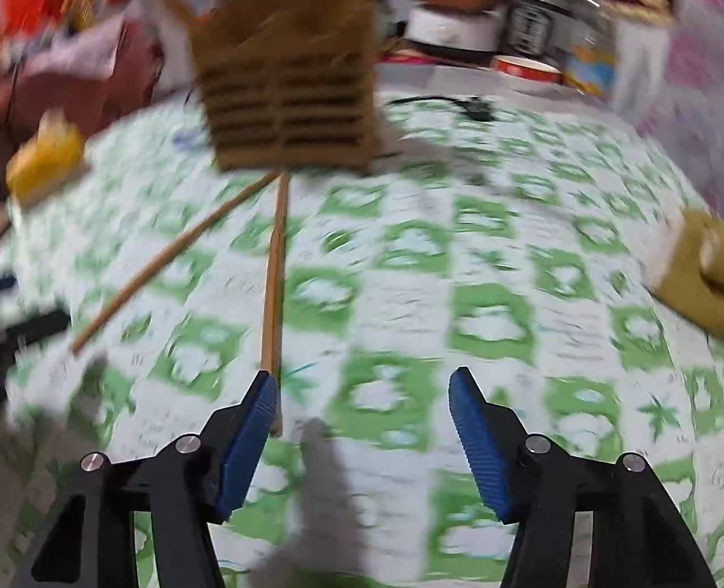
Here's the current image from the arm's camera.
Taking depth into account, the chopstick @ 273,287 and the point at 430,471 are 122 millimeters apart.
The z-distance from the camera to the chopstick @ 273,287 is 185 millimeters.
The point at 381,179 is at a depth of 258 millimeters.
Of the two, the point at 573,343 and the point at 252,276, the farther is the point at 252,276.
